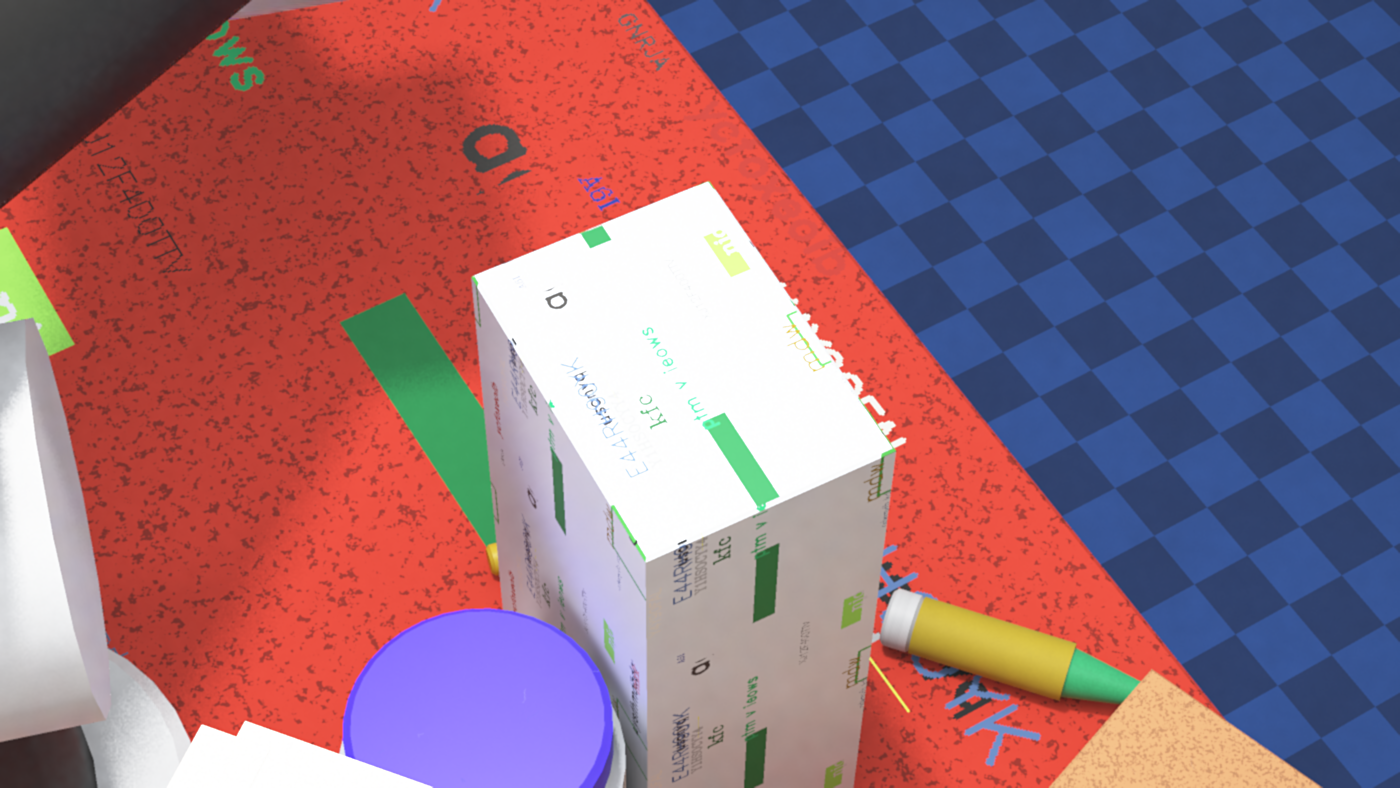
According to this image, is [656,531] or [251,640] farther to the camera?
[251,640]

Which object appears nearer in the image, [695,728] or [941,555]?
[695,728]

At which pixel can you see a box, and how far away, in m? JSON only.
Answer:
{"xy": [687, 494], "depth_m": 0.577}

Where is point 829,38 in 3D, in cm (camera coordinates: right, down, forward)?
(8.8, -24.1, 180.8)

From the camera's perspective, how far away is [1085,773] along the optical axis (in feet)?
2.251

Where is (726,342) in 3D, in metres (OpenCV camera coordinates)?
(0.006, -0.012, 0.601)

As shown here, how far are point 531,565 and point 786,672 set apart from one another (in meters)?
0.076

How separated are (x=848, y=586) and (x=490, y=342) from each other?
0.101 meters

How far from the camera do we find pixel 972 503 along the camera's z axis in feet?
2.561

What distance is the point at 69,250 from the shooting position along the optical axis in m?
0.831

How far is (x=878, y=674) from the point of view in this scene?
2.451 feet

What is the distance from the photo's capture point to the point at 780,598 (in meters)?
0.612

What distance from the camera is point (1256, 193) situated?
1733 millimetres

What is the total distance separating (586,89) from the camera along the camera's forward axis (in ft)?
2.863

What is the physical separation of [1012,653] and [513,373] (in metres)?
0.193

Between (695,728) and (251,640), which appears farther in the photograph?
(251,640)

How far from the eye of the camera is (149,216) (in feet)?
2.755

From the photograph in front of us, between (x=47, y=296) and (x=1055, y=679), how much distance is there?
1.082ft
